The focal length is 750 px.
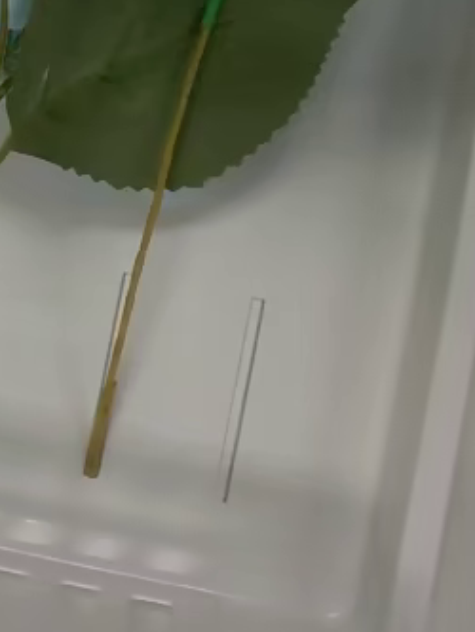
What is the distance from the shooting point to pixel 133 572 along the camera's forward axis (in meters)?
0.272

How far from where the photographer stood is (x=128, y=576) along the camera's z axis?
27.1 centimetres

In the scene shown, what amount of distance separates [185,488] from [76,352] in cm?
6.2

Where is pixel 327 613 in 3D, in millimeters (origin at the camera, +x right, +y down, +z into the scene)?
(31, 105, 277)

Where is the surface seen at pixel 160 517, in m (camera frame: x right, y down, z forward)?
(-0.028, 0.071, 0.273)

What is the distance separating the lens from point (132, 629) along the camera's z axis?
0.244 m

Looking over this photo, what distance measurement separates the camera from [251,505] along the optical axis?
0.274 metres

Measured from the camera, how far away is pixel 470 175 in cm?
24.4

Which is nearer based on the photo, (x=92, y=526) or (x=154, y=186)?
(x=154, y=186)

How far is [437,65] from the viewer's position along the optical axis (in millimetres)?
267

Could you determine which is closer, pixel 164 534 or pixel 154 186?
pixel 154 186

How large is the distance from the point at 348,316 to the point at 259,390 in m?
0.042

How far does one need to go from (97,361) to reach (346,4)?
0.487 feet

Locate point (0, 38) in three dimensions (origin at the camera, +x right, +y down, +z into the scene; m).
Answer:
(-0.063, -0.074, 0.189)

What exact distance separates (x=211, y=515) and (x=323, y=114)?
0.150 meters

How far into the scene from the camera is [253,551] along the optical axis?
0.275 meters

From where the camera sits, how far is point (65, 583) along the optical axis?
10.28 inches

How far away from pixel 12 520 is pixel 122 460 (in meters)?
0.045

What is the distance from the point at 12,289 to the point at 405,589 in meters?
0.166

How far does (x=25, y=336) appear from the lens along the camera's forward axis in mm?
268
